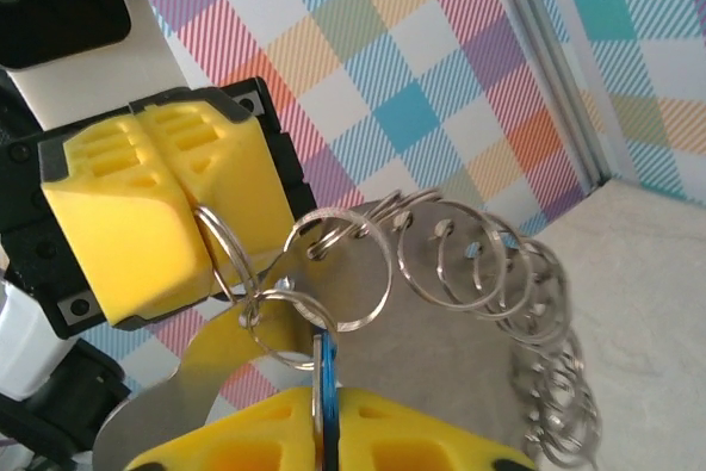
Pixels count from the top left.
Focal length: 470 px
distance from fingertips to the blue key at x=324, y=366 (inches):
0.6
